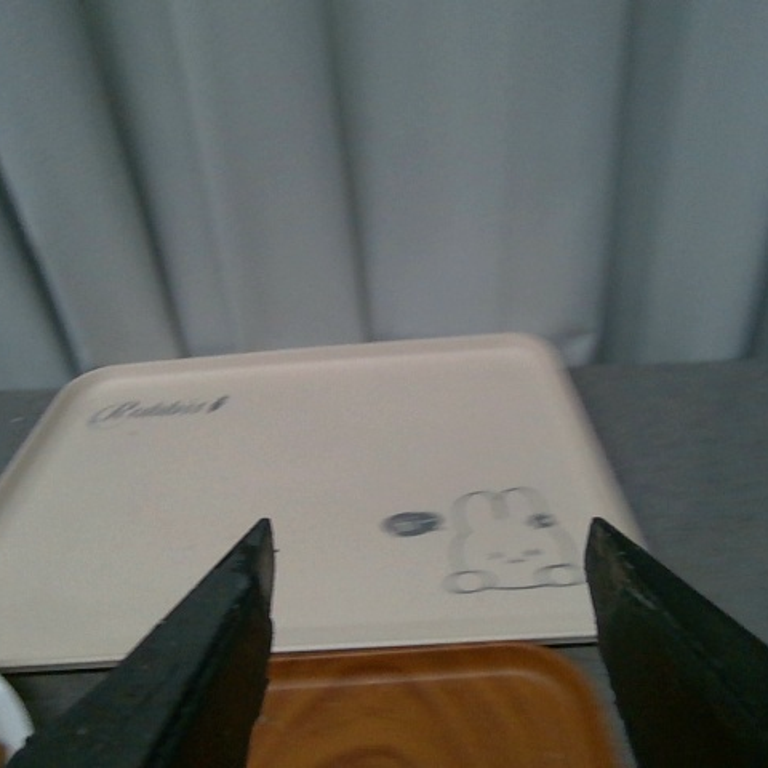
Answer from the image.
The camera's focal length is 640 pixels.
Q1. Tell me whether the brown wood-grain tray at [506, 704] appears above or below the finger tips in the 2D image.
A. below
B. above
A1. A

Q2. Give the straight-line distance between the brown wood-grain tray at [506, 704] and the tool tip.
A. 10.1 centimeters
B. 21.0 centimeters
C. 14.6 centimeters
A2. B

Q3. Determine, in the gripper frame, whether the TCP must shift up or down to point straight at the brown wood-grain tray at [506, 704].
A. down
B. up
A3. A

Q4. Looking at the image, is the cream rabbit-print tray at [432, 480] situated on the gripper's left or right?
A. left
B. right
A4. B

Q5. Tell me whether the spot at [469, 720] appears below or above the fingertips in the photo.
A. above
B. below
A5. B

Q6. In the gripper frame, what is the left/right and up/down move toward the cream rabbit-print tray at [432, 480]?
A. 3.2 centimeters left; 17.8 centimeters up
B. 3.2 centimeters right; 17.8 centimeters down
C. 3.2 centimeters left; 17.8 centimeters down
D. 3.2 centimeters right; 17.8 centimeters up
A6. B

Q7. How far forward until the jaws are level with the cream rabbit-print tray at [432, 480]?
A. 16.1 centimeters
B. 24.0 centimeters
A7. B

